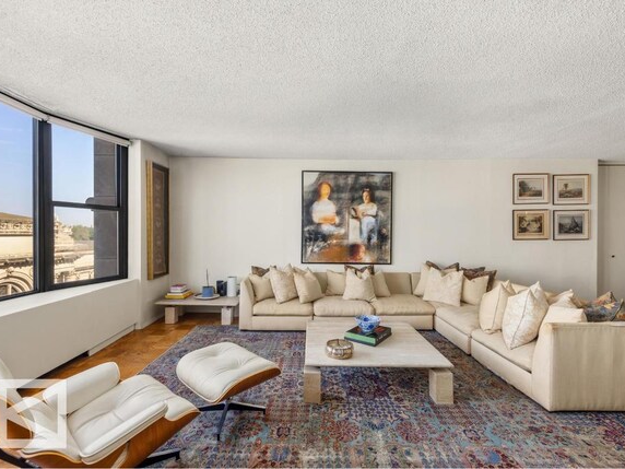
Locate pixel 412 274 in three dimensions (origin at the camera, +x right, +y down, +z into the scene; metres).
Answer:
(1.60, 0.65, 4.51)

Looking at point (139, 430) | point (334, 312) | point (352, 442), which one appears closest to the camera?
point (139, 430)

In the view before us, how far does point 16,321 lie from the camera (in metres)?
2.31

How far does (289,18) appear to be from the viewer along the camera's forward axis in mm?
1608

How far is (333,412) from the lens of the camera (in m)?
2.10

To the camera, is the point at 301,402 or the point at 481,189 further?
the point at 481,189

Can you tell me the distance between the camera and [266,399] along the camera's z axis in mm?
2283

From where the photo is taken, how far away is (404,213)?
4.70m

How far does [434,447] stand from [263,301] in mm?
2656

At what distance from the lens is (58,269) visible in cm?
316

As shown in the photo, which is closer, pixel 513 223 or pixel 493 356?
pixel 493 356

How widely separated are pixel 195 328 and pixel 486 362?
11.5 feet

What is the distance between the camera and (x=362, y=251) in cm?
466

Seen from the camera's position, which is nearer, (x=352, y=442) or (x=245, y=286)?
(x=352, y=442)

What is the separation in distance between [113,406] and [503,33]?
3123mm

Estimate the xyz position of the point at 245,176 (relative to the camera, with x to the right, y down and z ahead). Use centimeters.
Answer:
(-110, -95, 470)

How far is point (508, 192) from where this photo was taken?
15.2 feet

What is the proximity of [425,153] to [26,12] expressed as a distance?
168 inches

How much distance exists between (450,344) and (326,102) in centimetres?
302

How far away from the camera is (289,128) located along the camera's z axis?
3.30 m

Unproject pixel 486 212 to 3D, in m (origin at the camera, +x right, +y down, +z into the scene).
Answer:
(2.89, -0.36, 4.66)

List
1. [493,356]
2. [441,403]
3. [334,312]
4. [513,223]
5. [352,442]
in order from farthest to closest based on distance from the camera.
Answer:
[513,223] → [334,312] → [493,356] → [441,403] → [352,442]

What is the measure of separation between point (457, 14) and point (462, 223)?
3.72 m
